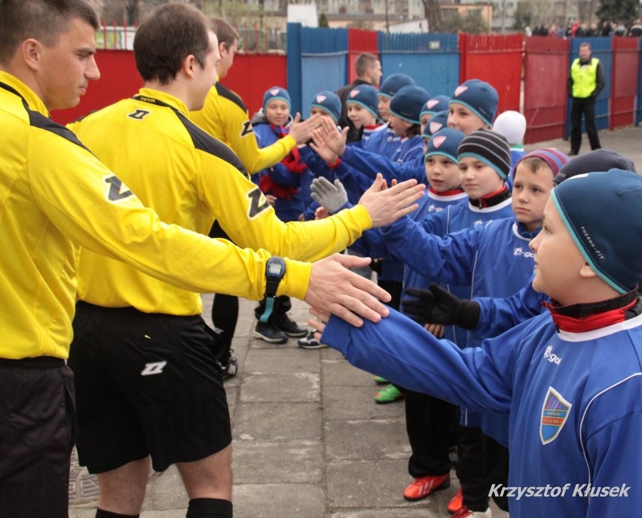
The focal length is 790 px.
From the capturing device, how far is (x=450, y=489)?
4305mm

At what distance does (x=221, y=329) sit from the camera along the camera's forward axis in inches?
224

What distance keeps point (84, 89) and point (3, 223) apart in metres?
0.59

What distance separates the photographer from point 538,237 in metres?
2.21

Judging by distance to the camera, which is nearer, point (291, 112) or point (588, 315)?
point (588, 315)

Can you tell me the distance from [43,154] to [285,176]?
15.5 ft

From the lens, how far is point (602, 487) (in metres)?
1.84

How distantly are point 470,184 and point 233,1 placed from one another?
64877 millimetres

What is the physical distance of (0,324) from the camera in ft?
7.43

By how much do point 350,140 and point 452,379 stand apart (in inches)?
224

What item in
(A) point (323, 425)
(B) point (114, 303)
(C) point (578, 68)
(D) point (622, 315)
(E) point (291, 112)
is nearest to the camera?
(D) point (622, 315)

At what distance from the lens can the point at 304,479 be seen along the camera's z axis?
14.2 feet

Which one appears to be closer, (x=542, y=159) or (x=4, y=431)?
(x=4, y=431)

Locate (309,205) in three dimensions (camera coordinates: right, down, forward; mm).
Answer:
(-102, -469, 6871)

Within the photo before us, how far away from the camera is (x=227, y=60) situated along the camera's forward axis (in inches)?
200

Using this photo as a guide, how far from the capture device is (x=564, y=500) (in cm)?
203

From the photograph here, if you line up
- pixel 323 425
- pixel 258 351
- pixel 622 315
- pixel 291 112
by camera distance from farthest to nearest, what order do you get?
pixel 291 112 > pixel 258 351 > pixel 323 425 > pixel 622 315

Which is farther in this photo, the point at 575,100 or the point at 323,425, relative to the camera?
the point at 575,100

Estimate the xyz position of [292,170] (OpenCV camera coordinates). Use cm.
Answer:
(-25, -77, 686)

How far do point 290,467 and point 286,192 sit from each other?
125 inches

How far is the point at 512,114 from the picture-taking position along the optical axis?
629cm

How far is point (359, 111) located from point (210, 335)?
5050 mm

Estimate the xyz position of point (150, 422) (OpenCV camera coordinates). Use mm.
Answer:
(-632, 605, 2926)
